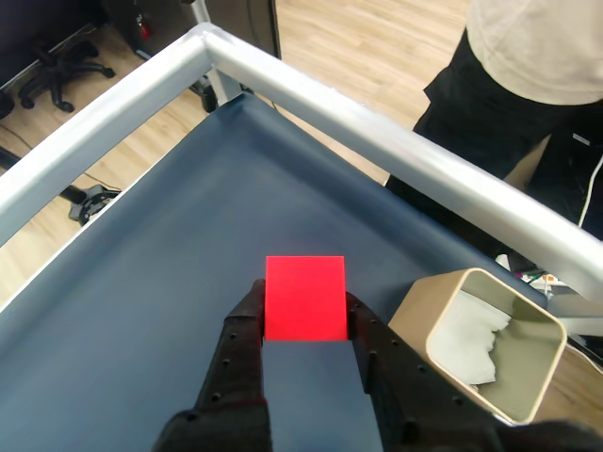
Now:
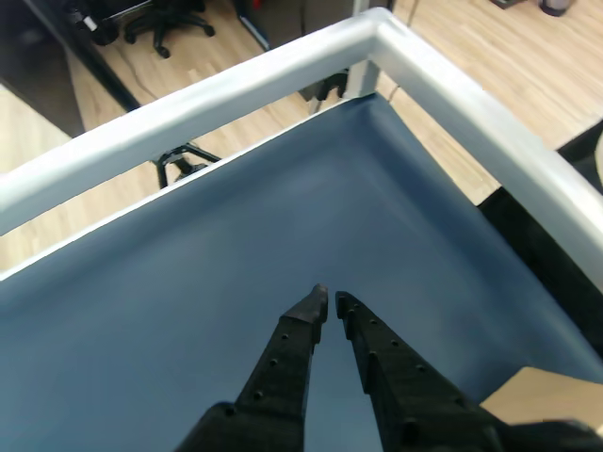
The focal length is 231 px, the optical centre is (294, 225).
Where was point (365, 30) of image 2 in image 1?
[196, 45]
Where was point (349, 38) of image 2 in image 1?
[187, 55]
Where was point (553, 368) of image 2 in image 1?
[442, 272]
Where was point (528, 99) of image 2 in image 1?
[420, 55]
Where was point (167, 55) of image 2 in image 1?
[71, 108]
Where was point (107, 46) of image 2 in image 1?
[7, 118]
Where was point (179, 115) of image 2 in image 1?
[45, 168]
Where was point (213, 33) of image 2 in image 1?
[113, 74]
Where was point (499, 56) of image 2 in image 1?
[386, 24]
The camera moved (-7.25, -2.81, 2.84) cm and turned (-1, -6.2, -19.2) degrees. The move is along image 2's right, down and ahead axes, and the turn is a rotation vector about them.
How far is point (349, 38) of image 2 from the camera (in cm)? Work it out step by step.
Same point in image 1: (187, 55)
Lens distortion: small
Corrected for the turn = (187, 55) rotated by (1, 6.2, 19.2) degrees = (275, 33)
Parallax in x = 275 − 349 = -74 px
Pixels from centre = 275 − 294 = -19 px
Depth = (focal length × move right − pixels from centre × move ahead) ÷ parallax = (231 × (-7.25) − (-19) × 2.84) ÷ (-74) = (-1674.75 − (-53.96)) ÷ (-74) = -1620.79 ÷ (-74) = 21.9 cm
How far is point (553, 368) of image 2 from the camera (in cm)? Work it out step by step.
Same point in image 1: (442, 272)
Lens distortion: too large to triangulate
Estimated depth ≈ 19.8 cm
